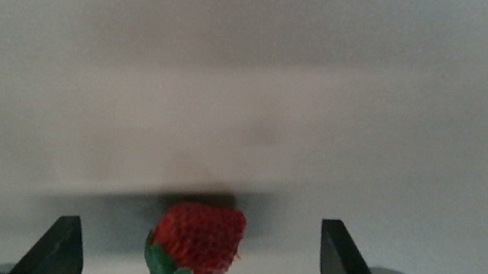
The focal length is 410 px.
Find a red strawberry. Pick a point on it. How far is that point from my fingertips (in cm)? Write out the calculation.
Where the fingertips would meet: at (205, 227), depth ≈ 16.4 cm
Red strawberry: at (193, 243), depth ≈ 14.9 cm
Forward = object depth − fingertip depth = 14.9 − 16.4 = -1.5 cm
Right of the fingertips ≈ -0.4 cm
Down from the fingertips ≈ 0.1 cm
Distance = √(forward² + right² + down²) = √((-1.5)² + (-0.4)² + 0.1²) = 1.6 cm
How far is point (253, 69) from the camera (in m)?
0.149
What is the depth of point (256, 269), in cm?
18.1
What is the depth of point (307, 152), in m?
0.164
